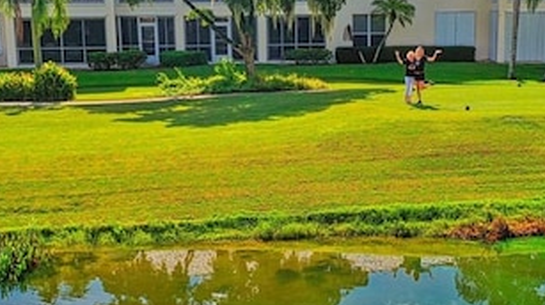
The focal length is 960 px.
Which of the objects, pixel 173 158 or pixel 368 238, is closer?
pixel 368 238

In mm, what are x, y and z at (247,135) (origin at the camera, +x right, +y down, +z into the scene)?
(-534, -360, 20919)

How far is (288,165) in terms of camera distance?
18.6 metres

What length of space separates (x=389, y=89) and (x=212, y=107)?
22.9 feet

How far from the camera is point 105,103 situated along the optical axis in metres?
27.8

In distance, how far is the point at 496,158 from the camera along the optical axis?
61.7 ft

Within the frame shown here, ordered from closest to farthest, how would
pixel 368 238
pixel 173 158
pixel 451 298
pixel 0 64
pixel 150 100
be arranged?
pixel 451 298
pixel 368 238
pixel 173 158
pixel 150 100
pixel 0 64

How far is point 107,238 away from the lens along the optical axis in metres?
15.7

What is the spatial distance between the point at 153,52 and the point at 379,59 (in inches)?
399

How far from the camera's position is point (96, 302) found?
41.5 feet

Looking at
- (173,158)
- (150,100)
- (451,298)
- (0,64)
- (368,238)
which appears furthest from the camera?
(0,64)

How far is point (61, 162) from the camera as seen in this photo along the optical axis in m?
19.1

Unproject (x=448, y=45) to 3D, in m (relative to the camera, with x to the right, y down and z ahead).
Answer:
(8.04, -4.90, 43.88)

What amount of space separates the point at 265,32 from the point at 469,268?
30.9m

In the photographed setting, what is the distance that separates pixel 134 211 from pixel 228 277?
3.63 m

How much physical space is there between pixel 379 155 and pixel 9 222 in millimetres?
7195

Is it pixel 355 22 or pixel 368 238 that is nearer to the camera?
pixel 368 238

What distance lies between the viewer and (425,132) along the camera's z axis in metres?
20.3

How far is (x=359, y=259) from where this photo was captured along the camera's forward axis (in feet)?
47.6

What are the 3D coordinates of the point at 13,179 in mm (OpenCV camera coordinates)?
(-4825, 522, 18140)

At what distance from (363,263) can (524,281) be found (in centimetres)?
243

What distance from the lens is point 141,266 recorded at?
14.4 metres

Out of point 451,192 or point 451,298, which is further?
point 451,192
